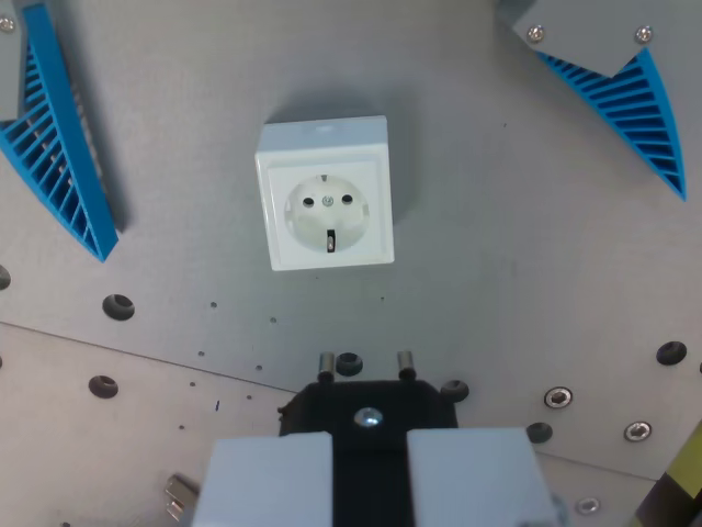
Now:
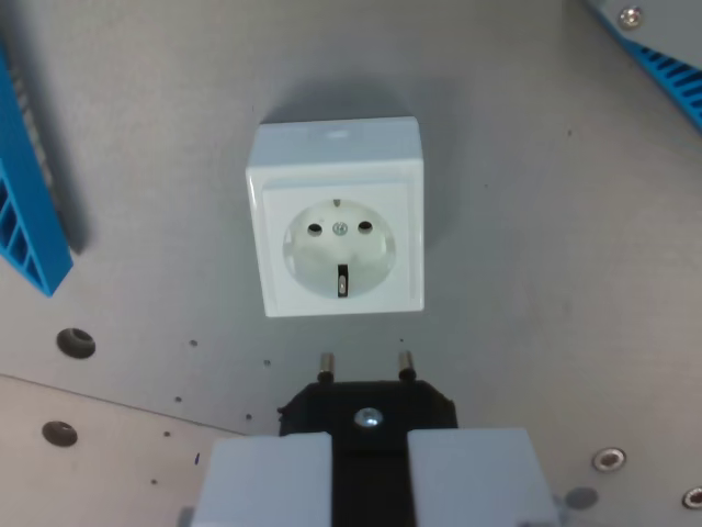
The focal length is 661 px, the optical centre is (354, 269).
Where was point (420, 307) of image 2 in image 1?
[391, 260]
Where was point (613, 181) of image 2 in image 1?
[542, 162]
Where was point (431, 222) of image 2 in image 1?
[401, 198]
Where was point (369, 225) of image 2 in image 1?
[350, 198]
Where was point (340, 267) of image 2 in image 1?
[329, 231]
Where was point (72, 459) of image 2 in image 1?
[113, 409]
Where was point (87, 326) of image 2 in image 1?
[127, 292]
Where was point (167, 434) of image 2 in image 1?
[192, 384]
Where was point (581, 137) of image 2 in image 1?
[514, 128]
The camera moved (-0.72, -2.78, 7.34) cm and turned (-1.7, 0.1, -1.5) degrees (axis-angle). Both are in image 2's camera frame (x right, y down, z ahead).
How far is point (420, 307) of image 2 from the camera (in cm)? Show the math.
In image 1: (391, 260)
Lens distortion: small
Without the rotation = (391, 260) rotated by (1.7, -0.1, 1.5) degrees = (390, 241)
Parallax in y = 241 - 307 = -66 px
Pixels from centre = 241 - 269 = -28 px
Depth = (focal length * move down - pixels from centre * move ahead) / parallax = (661 * (-2.78) - (-28) * 7.34) / (-66) = (-1837.58 - (-205.52)) / (-66) = -1632.06 / (-66) = 24.7 cm
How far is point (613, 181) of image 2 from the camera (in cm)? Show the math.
In image 1: (542, 162)
Lens distortion: small
Without the rotation = (542, 162) rotated by (1.7, -0.1, 1.5) degrees = (545, 147)
Parallax in x = 545 - 613 = -68 px
Pixels from centre = 545 - 354 = 191 px
Depth = (focal length * move right - pixels from centre * move ahead) / parallax = (661 * (-0.72) - 191 * 7.34) / (-68) = (-475.92 - 1401.94) / (-68) = -1877.86 / (-68) = 27.6 cm
